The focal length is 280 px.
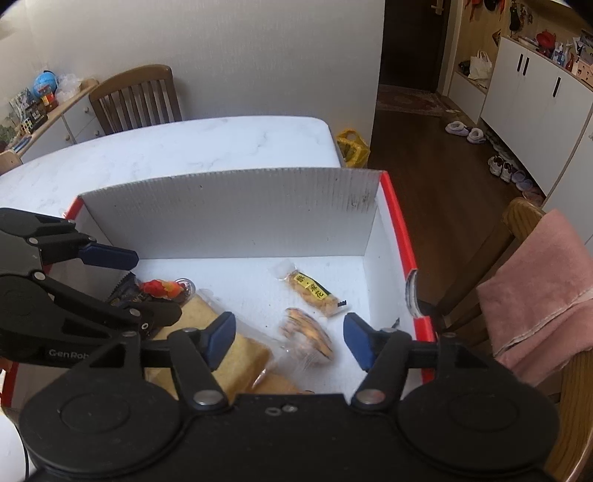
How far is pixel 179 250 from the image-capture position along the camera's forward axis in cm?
27.4

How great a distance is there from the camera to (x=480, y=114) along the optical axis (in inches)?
67.57

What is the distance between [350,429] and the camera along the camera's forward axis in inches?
1.86

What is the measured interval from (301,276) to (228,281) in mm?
75

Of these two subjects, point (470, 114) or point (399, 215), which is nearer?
point (399, 215)

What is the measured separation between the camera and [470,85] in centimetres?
173.9

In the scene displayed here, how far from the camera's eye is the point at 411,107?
81.67 inches

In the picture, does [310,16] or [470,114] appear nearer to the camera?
[310,16]

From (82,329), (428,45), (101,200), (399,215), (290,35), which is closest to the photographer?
(82,329)

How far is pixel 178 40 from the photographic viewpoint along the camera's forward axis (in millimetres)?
812

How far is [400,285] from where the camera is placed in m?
0.152

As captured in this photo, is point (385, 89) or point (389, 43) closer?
point (389, 43)

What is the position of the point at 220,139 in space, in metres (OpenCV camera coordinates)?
(-0.119, -0.193, 0.429)

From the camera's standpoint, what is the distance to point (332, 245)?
10.38 inches

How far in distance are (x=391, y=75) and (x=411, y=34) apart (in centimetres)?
52.0

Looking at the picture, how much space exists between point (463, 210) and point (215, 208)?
1.541 metres

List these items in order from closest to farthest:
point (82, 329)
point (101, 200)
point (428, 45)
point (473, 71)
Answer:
point (82, 329) → point (101, 200) → point (473, 71) → point (428, 45)

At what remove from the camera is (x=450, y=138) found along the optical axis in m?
1.799

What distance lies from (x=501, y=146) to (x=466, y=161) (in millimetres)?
475

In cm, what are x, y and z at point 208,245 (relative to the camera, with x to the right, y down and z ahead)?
(-8.2, -0.8, 26.6)

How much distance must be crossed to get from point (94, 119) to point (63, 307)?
1.326 m

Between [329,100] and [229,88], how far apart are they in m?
0.442

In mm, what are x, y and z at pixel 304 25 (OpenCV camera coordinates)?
(53, -884, 801)
